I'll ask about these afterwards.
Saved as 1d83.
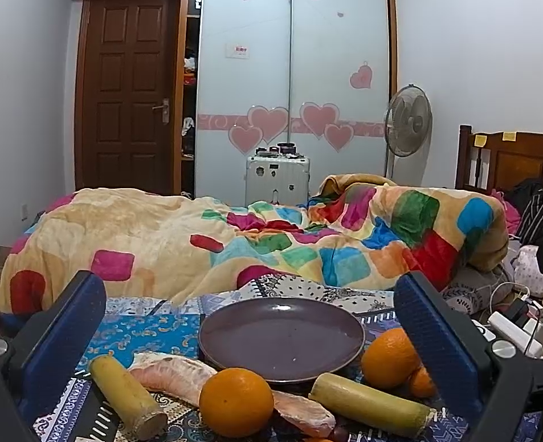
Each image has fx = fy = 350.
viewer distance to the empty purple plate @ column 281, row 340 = 1.4 ft
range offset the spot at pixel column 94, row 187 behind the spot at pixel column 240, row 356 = 7.4 ft
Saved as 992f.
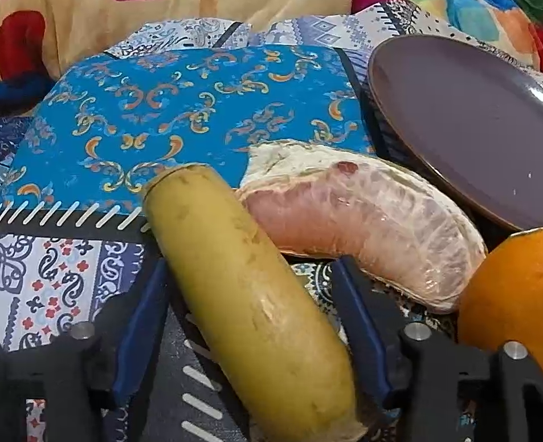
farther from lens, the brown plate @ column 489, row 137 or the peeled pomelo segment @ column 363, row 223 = the brown plate
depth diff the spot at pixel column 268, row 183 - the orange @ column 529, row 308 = 0.2 ft
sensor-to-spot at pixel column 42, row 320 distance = 0.4 ft
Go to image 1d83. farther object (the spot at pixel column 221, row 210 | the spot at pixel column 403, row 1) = the spot at pixel column 403, row 1
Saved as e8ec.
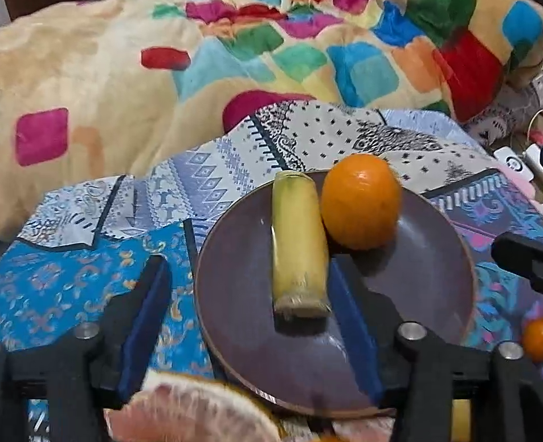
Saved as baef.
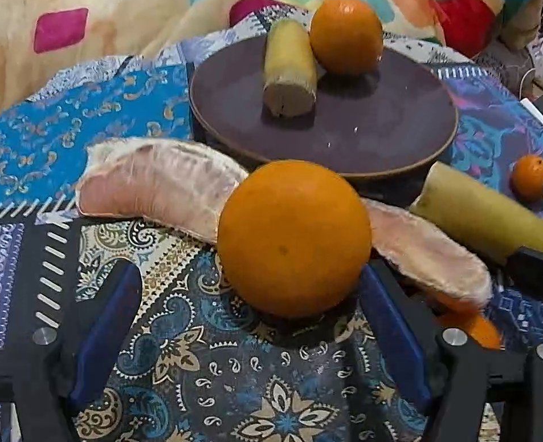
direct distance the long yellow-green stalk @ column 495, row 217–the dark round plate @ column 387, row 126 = 0.3 ft
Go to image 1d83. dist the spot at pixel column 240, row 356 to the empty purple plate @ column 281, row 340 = 0.2 ft
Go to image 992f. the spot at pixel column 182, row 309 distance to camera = 0.4 ft
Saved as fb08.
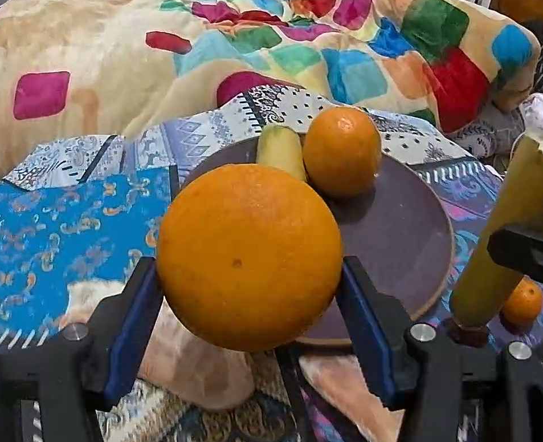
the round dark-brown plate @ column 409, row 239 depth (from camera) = 0.8 ft
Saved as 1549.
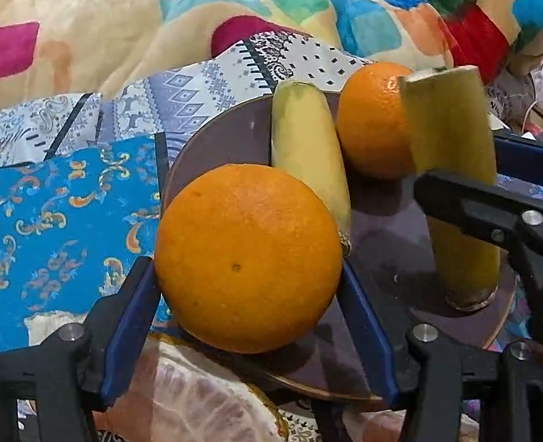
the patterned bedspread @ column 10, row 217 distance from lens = 0.5 ft
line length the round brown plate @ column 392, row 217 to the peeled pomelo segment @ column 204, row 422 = 0.5 ft
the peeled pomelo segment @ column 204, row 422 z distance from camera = 0.4 ft
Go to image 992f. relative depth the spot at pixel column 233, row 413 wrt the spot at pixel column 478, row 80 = -0.4 ft
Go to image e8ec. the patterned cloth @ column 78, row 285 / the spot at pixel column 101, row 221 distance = 0.5 ft
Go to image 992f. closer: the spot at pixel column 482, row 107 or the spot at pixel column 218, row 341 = the spot at pixel column 218, row 341
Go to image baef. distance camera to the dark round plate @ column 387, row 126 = 0.7 ft
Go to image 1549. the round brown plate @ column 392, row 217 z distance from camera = 0.6 ft
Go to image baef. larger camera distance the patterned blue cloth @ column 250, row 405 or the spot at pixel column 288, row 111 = the spot at pixel column 288, row 111
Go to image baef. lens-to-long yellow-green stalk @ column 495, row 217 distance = 0.5 ft
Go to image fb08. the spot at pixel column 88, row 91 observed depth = 1.3 ft
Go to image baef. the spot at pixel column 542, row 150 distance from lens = 0.8 ft
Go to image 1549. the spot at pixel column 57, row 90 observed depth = 1.0 ft
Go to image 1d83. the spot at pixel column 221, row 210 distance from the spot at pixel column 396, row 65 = 6.2 ft
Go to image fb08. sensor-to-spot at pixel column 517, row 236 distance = 0.4 ft
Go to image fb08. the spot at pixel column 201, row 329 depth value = 0.3 ft
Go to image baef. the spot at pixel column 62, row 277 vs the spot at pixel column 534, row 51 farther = the spot at pixel column 534, row 51
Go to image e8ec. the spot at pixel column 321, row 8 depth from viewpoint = 2.6 ft
